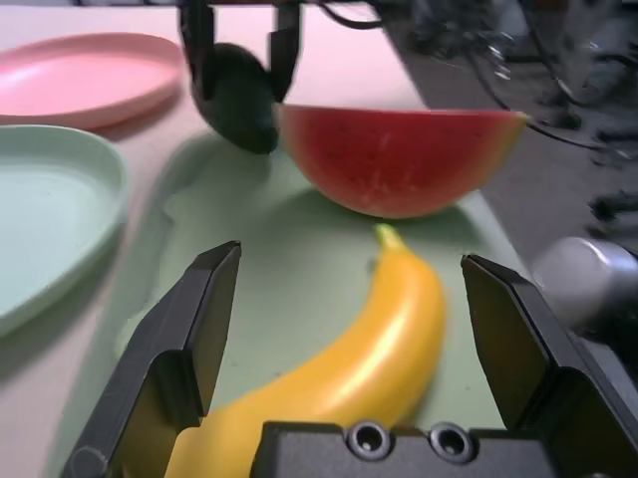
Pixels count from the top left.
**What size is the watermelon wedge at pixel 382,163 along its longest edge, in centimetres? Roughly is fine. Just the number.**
12

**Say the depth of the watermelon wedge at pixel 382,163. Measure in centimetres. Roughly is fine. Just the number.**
22

